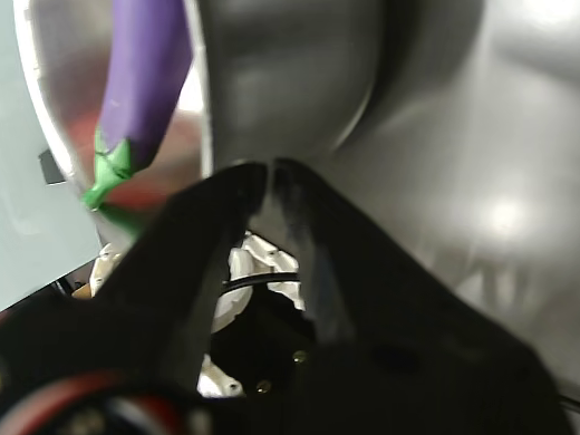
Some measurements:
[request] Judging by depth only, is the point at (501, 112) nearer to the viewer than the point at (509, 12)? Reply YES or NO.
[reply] NO.
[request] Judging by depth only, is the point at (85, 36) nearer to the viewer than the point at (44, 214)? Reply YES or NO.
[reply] YES.
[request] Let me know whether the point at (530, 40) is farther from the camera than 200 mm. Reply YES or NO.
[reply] NO.
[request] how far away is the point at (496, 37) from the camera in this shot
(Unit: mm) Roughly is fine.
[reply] Around 152 mm.
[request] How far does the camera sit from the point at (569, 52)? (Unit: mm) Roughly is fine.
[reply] Around 133 mm.
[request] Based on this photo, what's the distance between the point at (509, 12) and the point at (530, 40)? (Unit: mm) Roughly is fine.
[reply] Around 13 mm.
